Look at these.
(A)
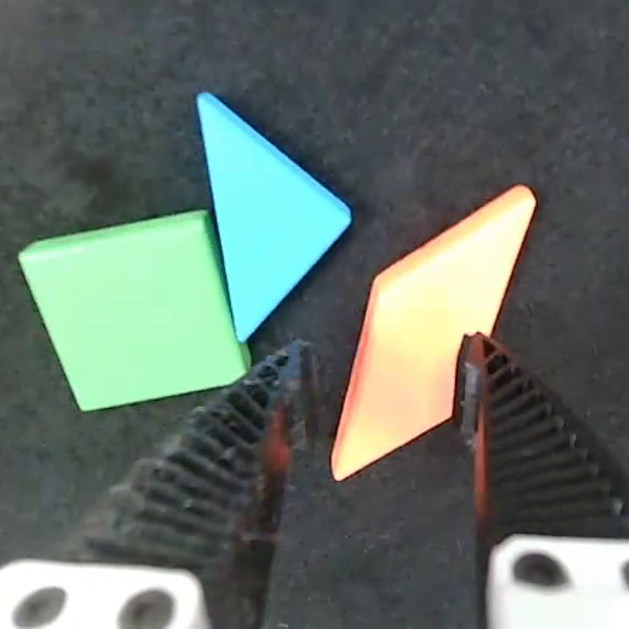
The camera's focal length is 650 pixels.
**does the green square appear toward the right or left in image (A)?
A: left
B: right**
A

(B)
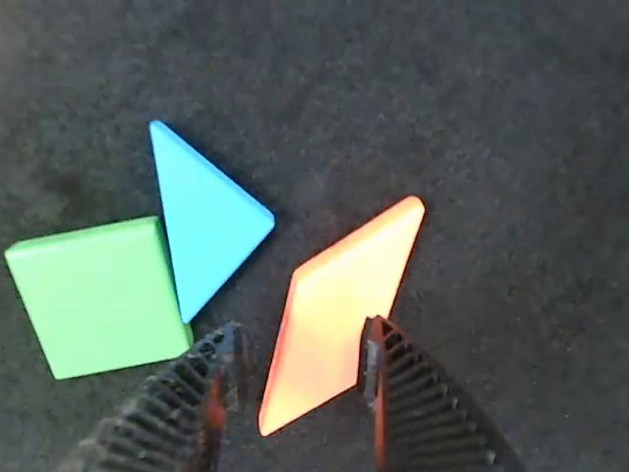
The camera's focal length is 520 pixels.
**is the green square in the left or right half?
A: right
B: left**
B

